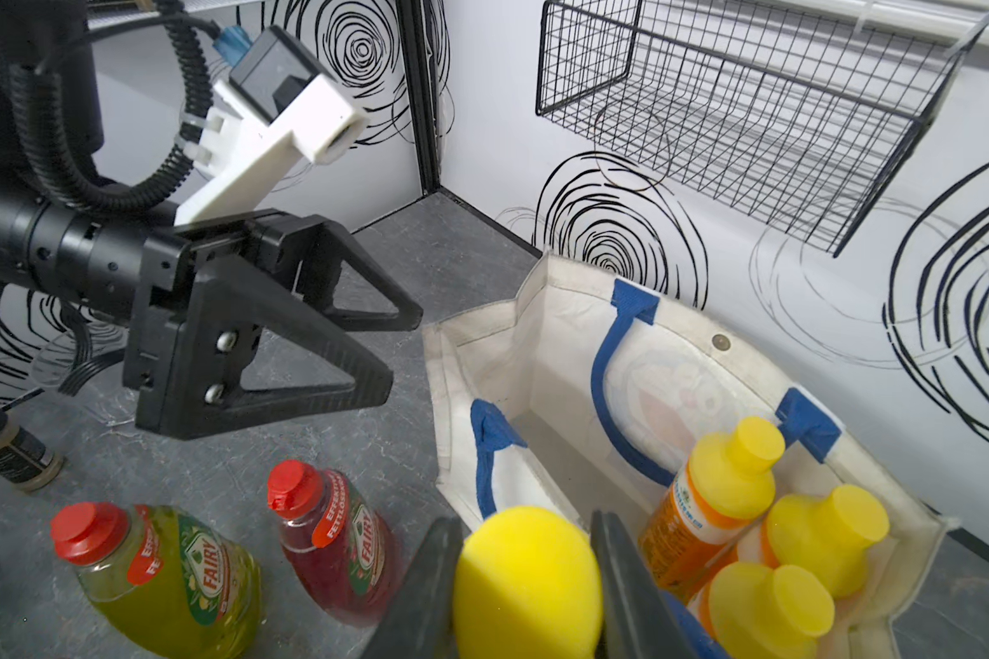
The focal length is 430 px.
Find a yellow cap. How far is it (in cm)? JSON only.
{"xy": [758, 444], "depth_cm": 25.7}
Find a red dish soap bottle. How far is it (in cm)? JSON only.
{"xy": [339, 542], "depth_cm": 29.6}
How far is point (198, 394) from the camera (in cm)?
16.2
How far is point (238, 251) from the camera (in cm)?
20.2
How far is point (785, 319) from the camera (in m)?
0.53
